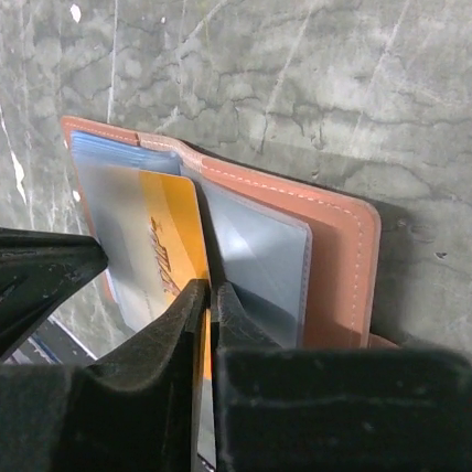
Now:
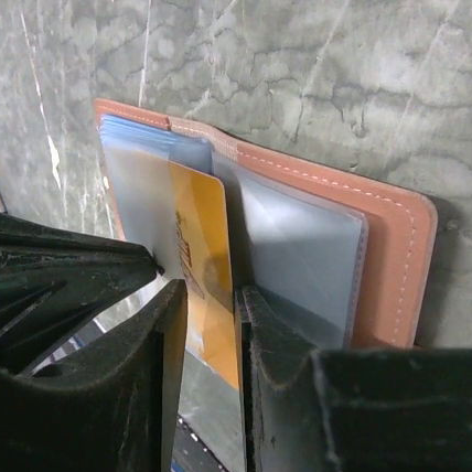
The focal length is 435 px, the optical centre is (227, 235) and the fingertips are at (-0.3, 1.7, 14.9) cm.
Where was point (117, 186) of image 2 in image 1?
[90, 200]
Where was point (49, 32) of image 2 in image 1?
[9, 50]
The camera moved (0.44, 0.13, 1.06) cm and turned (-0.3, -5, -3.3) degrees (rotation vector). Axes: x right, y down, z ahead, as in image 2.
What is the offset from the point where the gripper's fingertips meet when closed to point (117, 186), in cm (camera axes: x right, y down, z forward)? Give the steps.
Same point in image 1: (90, 200)
Lens distortion: small
Corrected for the turn = (90, 200) rotated by (0.3, 5, 3.3) degrees = (133, 192)
Disparity in x = 133 - 117 = 16 px
Pixels from centre = 133 - 227 = -94 px
Depth = (focal length * move right - pixels from centre * move ahead) / disparity = (435 * 0.44 - (-94) * 1.06) / 16 = (191.4 - (-99.64)) / 16 = 291.04 / 16 = 18.2 cm
Right of the camera = (x - centre x) * depth / focal length = (117 - 227) * 18.2 / 435 = -4.6 cm
Down from the camera = (y - centre y) * depth / focal length = (186 - 235) * 18.2 / 435 = -2.1 cm
Offset = (right, down, depth) - fingertips = (-4.6, -2.1, 18.2) - (-0.3, 1.7, 14.9) = (-4.3, -3.8, 3.3) cm
Would the fingertips close on that exact spot? no
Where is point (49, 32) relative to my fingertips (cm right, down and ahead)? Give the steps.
Same point in image 1: (9, 50)
Lens distortion: small
Corrected for the turn = (9, 50) rotated by (0.3, 5, 3.3) degrees = (65, 44)
Disparity in x = 65 - 49 = 16 px
Pixels from centre = 65 - 227 = -162 px
Depth = (focal length * move right - pixels from centre * move ahead) / disparity = (435 * 0.44 - (-162) * 1.06) / 16 = (191.4 - (-171.72)) / 16 = 363.12 / 16 = 22.7 cm
Right of the camera ≈ -9.4 cm
Down from the camera ≈ -10.7 cm
Offset = (right, down, depth) - fingertips = (-9.4, -10.7, 22.7) - (-0.3, 1.7, 14.9) = (-9.1, -12.4, 7.8) cm
Would the fingertips close on that exact spot? no
